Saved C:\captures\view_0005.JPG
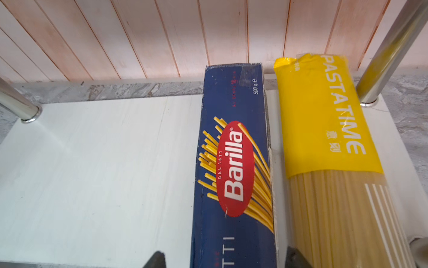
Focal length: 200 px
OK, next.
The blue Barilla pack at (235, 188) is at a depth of 162 mm.
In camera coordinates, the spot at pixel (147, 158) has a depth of 242 mm.
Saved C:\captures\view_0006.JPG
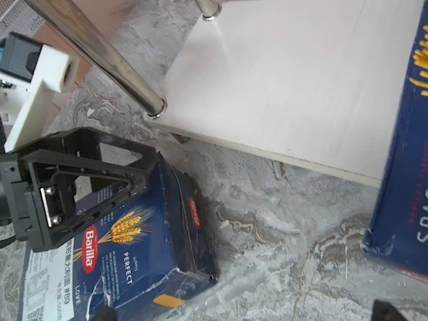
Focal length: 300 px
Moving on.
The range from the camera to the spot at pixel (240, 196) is 360 mm.
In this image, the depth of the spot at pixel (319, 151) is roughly 261 mm.
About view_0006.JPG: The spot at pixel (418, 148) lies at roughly 186 mm from the camera.
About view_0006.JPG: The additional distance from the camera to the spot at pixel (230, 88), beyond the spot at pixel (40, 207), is 123 mm.
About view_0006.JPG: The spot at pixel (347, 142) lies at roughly 252 mm from the camera.
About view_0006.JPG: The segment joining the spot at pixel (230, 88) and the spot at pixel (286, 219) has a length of 152 mm.
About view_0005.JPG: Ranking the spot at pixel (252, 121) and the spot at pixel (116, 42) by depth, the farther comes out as the spot at pixel (116, 42).
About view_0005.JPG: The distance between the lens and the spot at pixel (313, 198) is 162 mm.
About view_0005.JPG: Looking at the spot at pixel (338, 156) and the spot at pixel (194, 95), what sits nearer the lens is the spot at pixel (338, 156).
